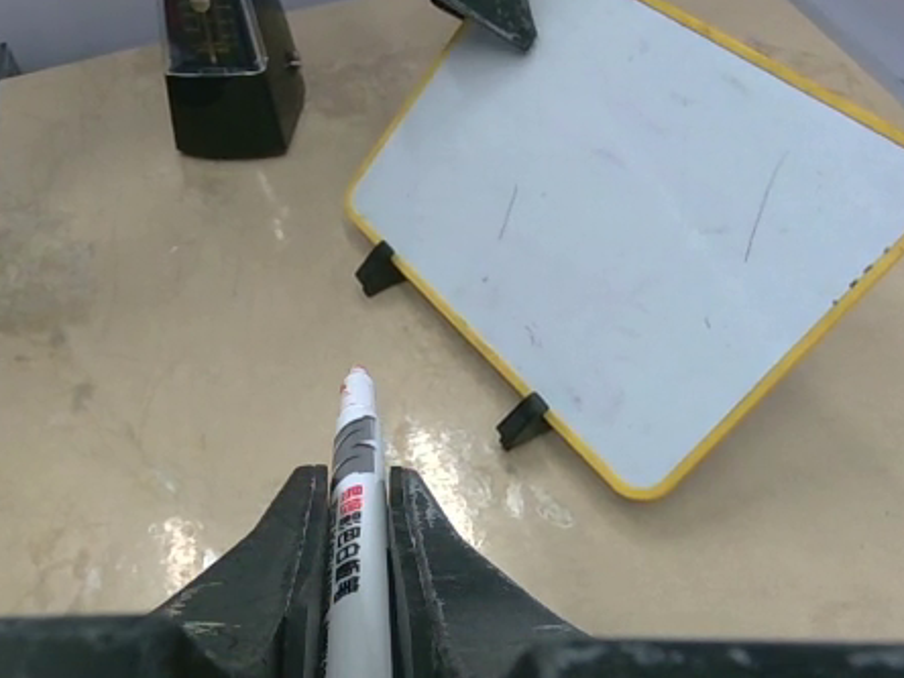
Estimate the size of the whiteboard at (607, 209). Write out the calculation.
True size: about 21.0 cm
Edge pixels: (475, 343), (760, 55)
Size in pixels = sqrt((760 - 475)^2 + (343 - 55)^2) = 405 px
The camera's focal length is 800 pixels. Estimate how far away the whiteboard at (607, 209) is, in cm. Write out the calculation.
Distance from the camera = focal length * true size / size in pixels = 800 * 21.0 / 405 = 41.5 cm
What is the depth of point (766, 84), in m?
0.397
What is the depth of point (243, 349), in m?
0.525
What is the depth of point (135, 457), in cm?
48.4
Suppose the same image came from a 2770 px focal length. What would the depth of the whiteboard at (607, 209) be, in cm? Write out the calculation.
Distance from the camera = focal length * true size / size in pixels = 2770 * 21.0 / 405 = 143.6 cm
